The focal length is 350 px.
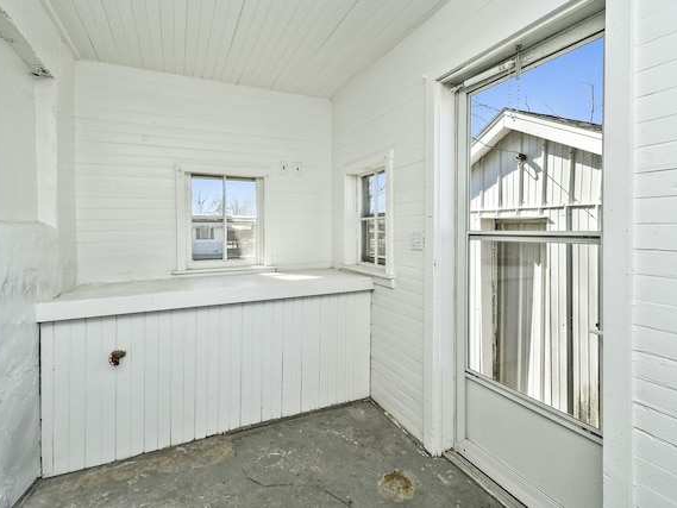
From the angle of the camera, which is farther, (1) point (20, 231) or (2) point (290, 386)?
(2) point (290, 386)

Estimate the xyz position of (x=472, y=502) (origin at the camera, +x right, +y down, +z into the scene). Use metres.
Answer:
(0.71, 1.31, 1.82)

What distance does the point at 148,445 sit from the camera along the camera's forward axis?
2.31 meters

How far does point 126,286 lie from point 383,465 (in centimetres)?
222

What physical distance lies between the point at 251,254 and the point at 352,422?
5.97 feet

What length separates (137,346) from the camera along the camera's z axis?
7.47 ft

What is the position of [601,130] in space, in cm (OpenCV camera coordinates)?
(110, -52, 143)

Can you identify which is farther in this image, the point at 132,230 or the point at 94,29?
the point at 132,230

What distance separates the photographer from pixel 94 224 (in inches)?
112

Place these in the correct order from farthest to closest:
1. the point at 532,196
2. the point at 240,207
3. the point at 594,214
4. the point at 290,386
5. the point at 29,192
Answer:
the point at 240,207 → the point at 290,386 → the point at 29,192 → the point at 532,196 → the point at 594,214

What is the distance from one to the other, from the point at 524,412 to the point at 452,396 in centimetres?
46

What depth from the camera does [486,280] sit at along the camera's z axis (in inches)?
82.1

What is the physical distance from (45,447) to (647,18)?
138 inches

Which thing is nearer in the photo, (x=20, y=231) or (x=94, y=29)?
(x=20, y=231)

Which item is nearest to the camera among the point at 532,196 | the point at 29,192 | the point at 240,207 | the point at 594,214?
the point at 594,214

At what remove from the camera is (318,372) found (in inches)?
111

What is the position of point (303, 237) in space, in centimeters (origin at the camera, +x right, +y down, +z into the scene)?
(-35, -17, 357)

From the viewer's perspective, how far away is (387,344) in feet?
9.03

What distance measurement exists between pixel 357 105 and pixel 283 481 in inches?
113

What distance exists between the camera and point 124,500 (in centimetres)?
191

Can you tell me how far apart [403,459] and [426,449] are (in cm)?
17

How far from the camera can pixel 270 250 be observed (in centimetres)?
342

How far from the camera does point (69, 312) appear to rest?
2.08 m
